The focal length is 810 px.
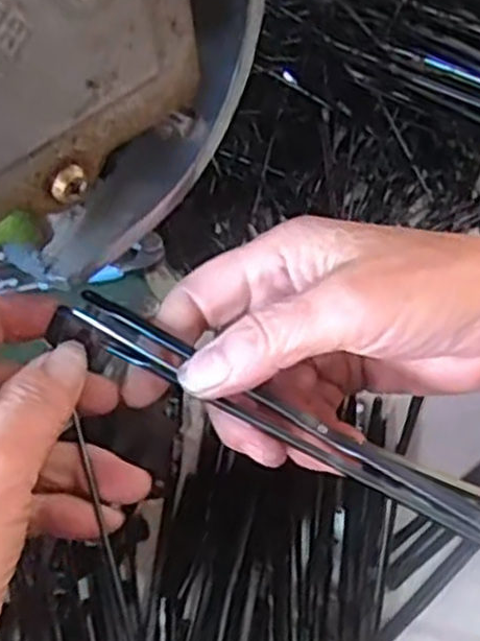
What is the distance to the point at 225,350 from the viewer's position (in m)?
0.25

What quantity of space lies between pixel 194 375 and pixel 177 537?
0.252 feet

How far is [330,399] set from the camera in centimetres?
28.6

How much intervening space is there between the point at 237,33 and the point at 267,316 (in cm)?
8.4

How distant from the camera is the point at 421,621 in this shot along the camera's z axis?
0.27 meters

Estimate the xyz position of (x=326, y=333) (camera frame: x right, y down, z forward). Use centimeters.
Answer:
(2.6, 0.4, 24.0)

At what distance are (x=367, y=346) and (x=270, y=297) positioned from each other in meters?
0.04

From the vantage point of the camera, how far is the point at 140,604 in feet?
0.91

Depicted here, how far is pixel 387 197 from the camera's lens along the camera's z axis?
0.39 metres

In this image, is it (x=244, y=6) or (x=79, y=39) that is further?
(x=244, y=6)

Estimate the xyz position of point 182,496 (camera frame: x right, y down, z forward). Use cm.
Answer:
(-2.2, 6.7, 30.4)

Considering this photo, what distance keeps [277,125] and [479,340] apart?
0.18 meters

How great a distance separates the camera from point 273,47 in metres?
0.42

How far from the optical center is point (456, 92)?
15.80 inches

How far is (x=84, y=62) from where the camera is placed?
0.588ft

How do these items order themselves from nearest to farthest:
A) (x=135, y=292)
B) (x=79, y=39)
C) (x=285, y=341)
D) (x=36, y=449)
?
1. (x=79, y=39)
2. (x=36, y=449)
3. (x=285, y=341)
4. (x=135, y=292)

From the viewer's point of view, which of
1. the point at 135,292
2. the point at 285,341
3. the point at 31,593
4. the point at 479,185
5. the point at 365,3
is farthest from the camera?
the point at 365,3

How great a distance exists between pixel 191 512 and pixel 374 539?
2.69 inches

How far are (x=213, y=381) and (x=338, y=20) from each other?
0.854 feet

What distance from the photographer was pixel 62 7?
16.7cm

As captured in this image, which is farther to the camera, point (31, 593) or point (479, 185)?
point (479, 185)

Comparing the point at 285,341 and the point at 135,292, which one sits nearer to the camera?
the point at 285,341

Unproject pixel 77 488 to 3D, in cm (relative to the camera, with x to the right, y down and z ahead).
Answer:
(-4.9, 5.1, 24.8)
